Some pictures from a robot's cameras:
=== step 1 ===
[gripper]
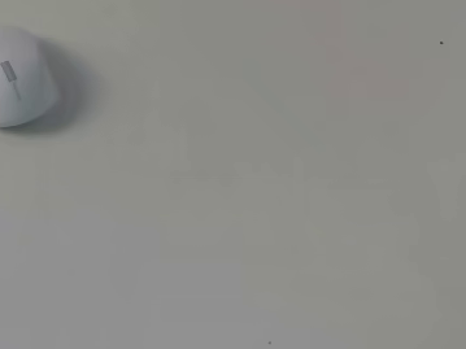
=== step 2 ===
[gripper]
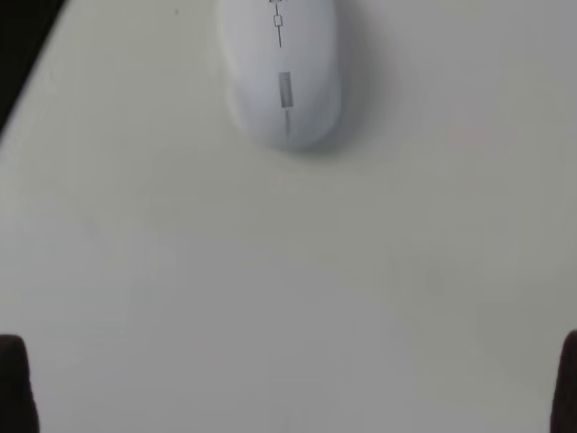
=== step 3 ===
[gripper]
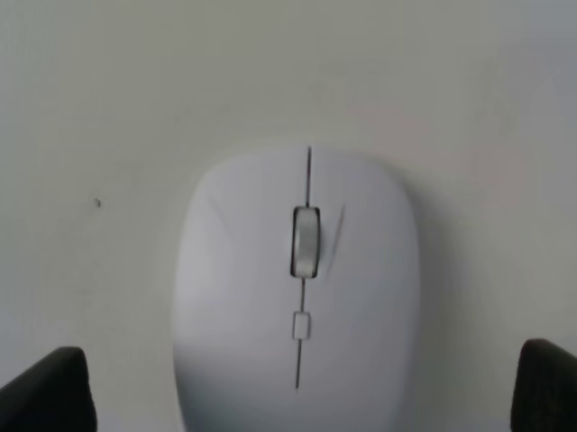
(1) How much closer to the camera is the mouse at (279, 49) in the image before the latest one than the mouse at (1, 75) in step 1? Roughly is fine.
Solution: 0.15 m.
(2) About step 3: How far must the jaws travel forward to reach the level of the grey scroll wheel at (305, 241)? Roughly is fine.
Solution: Around 0.02 m.
